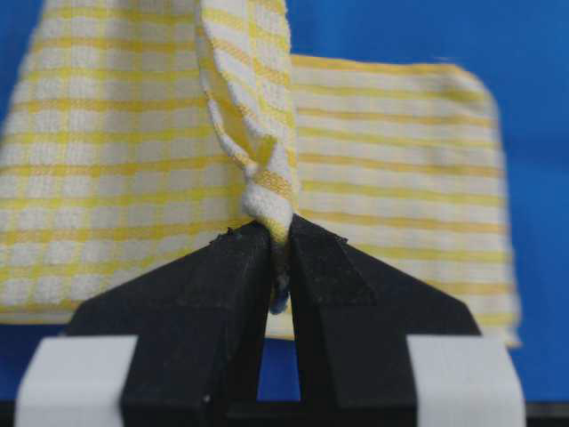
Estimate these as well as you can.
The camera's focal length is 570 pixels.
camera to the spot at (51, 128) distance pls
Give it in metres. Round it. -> 0.23 m
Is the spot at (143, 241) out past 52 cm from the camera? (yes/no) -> no
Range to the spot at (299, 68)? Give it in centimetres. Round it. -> 26 cm
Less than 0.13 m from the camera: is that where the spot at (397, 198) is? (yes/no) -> no
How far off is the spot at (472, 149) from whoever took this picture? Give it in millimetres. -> 250 mm
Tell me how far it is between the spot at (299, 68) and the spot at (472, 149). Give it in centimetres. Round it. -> 9 cm
